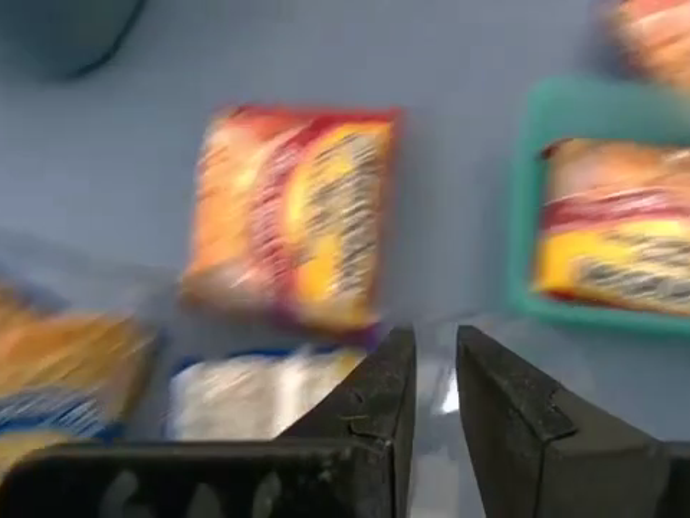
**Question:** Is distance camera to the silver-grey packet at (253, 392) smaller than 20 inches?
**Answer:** yes

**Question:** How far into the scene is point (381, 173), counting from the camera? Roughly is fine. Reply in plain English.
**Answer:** The distance from the camera to point (381, 173) is 11 inches.

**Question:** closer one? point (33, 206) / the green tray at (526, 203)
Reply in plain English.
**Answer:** Weighing point (33, 206) against the green tray at (526, 203) for camera distance, the nearer is the green tray at (526, 203).

